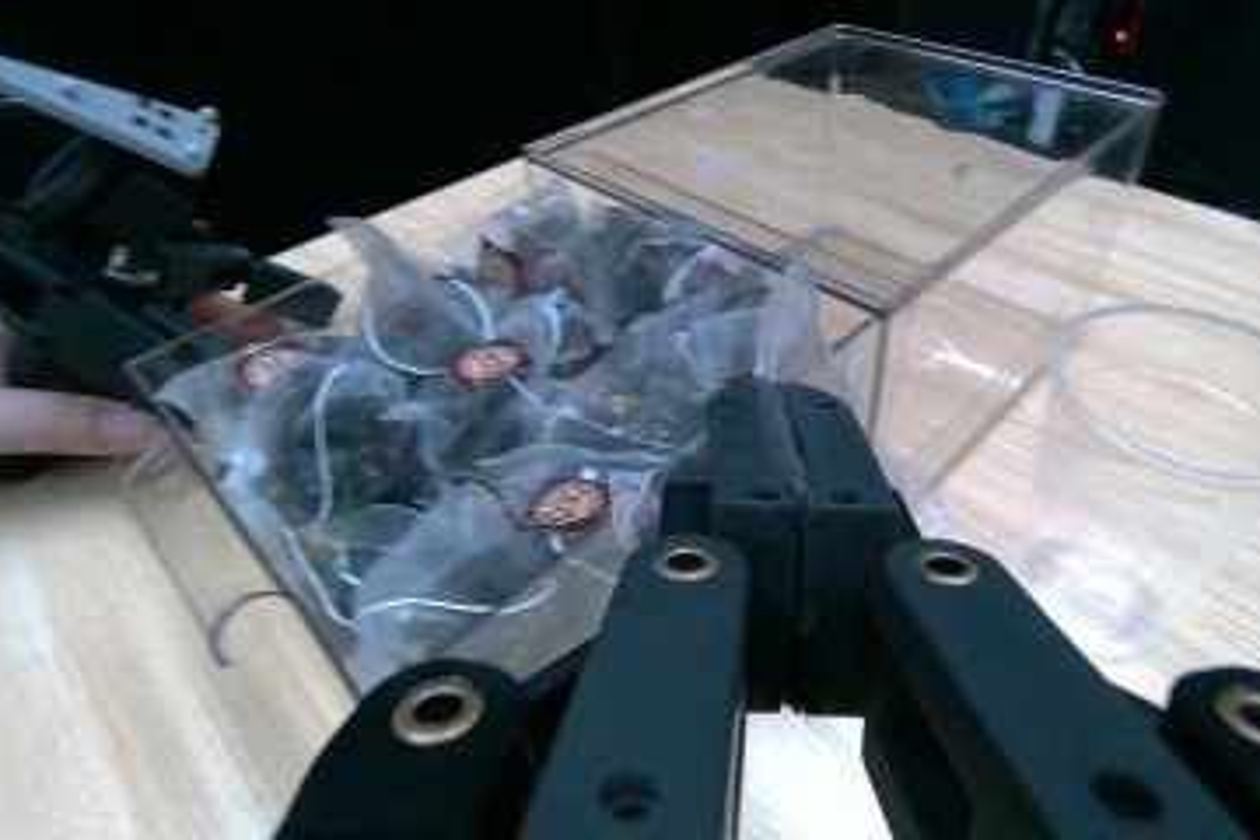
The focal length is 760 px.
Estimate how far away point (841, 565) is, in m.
0.08
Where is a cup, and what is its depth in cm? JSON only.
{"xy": [1198, 414], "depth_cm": 22.0}
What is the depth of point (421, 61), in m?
1.09
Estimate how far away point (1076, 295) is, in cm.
32.3
